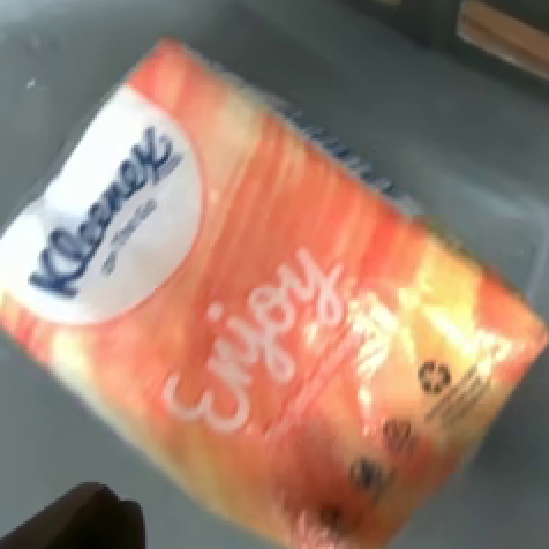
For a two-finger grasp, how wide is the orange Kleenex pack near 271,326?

5.1cm wide.

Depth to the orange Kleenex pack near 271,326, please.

The camera is 10.7cm from the orange Kleenex pack near 271,326.

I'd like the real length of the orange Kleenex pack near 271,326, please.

7.4cm end to end.

